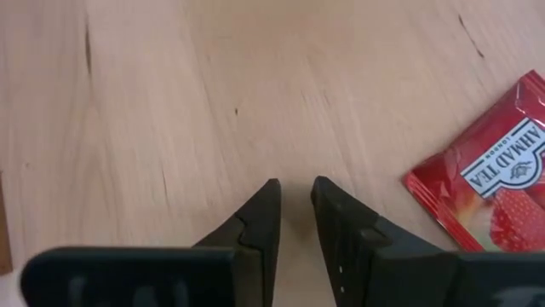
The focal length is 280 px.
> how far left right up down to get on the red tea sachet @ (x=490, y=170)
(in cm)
Right by 6.5 cm; up by 1.6 cm
